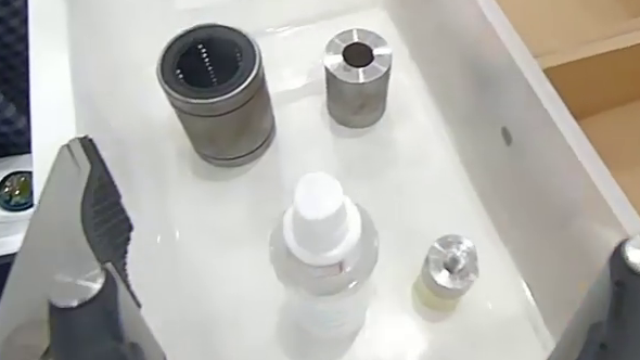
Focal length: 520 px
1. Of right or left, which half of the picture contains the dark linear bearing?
Left
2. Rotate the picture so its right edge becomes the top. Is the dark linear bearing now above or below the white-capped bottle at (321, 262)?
Below
